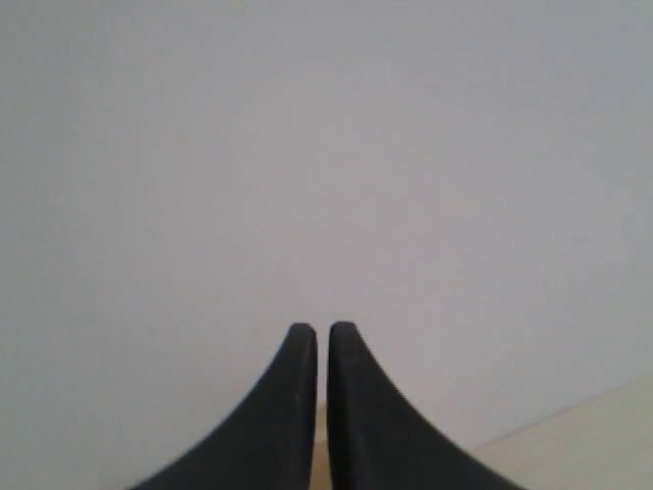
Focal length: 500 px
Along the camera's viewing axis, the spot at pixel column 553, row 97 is 56.8 cm out.
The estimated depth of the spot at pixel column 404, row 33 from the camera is 54.6 cm.
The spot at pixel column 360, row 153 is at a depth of 57.8 cm.
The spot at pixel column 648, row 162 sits 59.1 cm from the camera.
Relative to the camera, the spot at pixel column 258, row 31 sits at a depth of 54.2 cm.
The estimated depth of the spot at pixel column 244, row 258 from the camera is 60.9 cm.
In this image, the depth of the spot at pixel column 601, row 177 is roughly 59.3 cm.
